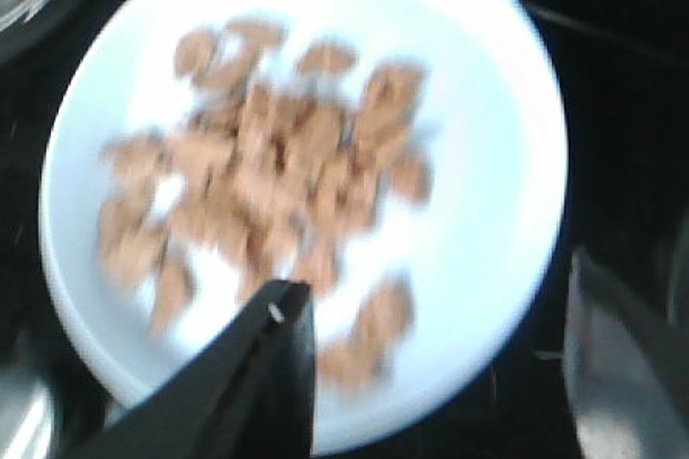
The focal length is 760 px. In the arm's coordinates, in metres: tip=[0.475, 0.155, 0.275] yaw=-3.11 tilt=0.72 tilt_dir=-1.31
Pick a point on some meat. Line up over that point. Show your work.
Meat: pixel (265, 177)
Where the gripper would land: (525, 360)
Offset right in the picture ≈ -0.089 m
Offset up in the picture ≈ 0.064 m
Picture right, in the arm's axes = (cos(yaw), sin(yaw)) = (cos(-3.11), sin(-3.11)) = (-1.000, -0.032)
Picture up, in the arm's axes = (-sin(yaw), cos(yaw)) = (0.032, -1.000)
Move = offset right × picture right + offset up × picture up = -0.089 × (-1.000, -0.032) + 0.064 × (0.032, -1.000) = (0.091, -0.061) m
Goal = tip + move = (0.475, 0.155) + (0.091, -0.061) = (0.566, 0.094) m
Length of the move = √(0.091² + (-0.061)²) = 0.110 m
Lined up before moving (within 0.02 m)? 0.110 ≥ 0.02, so no
